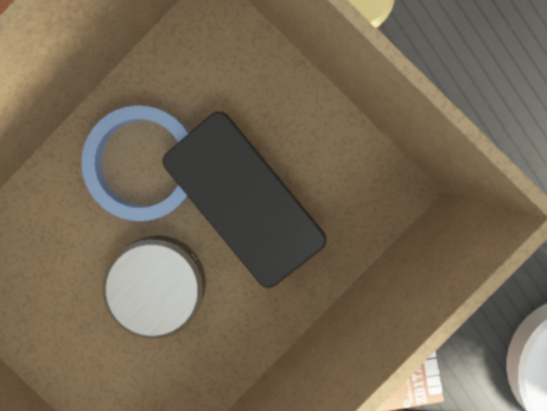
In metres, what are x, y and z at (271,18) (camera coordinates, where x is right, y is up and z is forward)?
(-0.002, 0.158, 0.538)

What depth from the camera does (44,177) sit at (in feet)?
1.867

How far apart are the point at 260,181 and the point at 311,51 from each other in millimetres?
113

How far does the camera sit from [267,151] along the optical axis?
1.863 feet

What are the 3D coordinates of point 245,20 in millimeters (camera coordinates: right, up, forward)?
(-25, 162, 558)

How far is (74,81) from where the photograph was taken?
0.502m

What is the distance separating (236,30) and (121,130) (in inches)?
5.29

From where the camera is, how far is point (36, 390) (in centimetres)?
58.6

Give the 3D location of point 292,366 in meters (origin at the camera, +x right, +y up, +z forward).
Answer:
(0.015, -0.131, 0.531)

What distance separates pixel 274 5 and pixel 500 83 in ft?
0.731

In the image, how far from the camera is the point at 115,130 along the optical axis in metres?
0.561

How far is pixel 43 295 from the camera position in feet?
1.897

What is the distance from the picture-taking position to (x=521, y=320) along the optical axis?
1.919ft

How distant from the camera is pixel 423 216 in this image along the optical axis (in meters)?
0.562

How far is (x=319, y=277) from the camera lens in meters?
0.578
